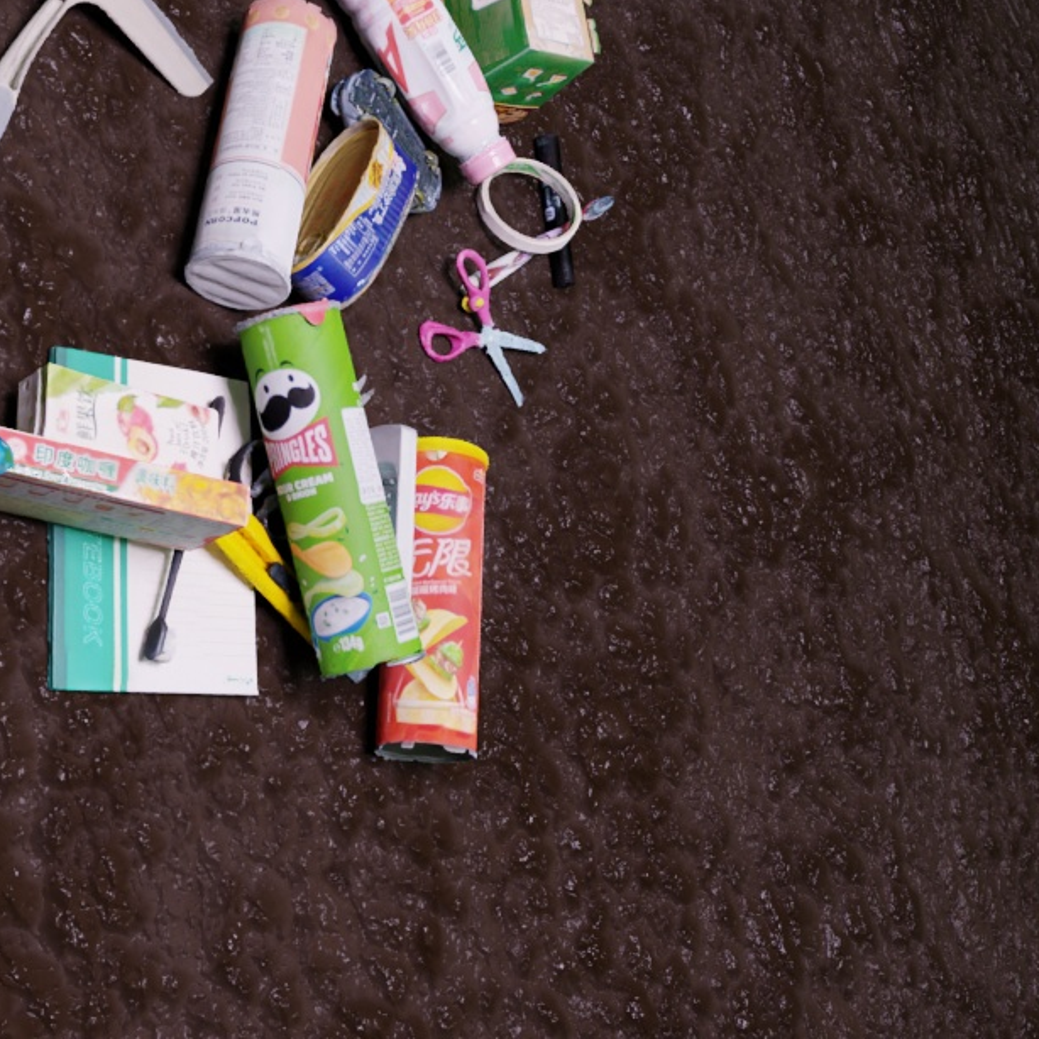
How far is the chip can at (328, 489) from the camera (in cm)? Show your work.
Edges: (282, 307), (375, 666)
Physical size across the view ≈ 23.7 cm
Size in the image = √((375 − 282)² + (666 − 307)²) = 371 px
Focal length ≈ 1550 px
Depth = focal length × physical size ÷ size in the image = 1550 × 23.7 ÷ 371 = 99.0 cm
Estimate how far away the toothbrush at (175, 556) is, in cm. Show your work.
Edges: (219, 395), (150, 662)
Physical size across the view ≈ 17.2 cm
Size in the image = √((219 − 150)² + (662 − 395)²) = 276 px
Depth = focal length × physical size ÷ size in the image = 1550 × 17.2 ÷ 276 = 96.6 cm
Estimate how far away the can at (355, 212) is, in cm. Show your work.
Edges: (386, 129), (304, 298)
Physical size across the view ≈ 13.3 cm
Size in the image = √((386 − 304)² + (298 − 129)²) = 188 px
Depth = focal length × physical size ÷ size in the image = 1550 × 13.3 ÷ 188 = 109.7 cm
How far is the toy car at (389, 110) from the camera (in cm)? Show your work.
Edges: (341, 79), (439, 200)
Physical size across the view ≈ 11.7 cm
Size in the image = √((439 − 341)² + (200 − 79)²) = 156 px
Depth = focal length × physical size ÷ size in the image = 1550 × 11.7 ÷ 156 = 116.2 cm
